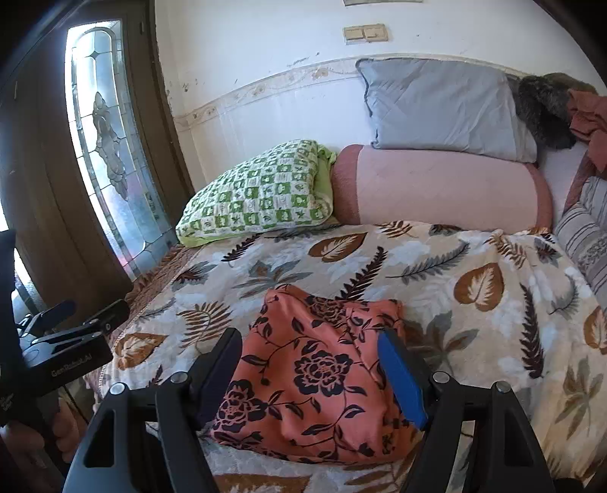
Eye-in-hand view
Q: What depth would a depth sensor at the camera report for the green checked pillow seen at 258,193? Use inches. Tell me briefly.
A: Roughly 25.2 in.
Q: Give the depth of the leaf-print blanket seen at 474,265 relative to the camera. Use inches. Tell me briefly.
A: Its depth is about 16.9 in.
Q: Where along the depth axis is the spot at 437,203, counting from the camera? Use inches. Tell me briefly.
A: It's 23.4 in away.
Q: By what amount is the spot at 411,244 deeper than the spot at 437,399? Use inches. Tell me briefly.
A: It's 19.0 in farther away.
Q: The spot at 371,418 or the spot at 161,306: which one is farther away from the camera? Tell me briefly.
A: The spot at 161,306 is further away.
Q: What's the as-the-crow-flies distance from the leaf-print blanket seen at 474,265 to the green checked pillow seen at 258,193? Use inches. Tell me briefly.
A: The distance is about 23.6 in.
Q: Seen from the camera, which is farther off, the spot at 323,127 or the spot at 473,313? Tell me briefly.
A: The spot at 323,127 sits farther back.
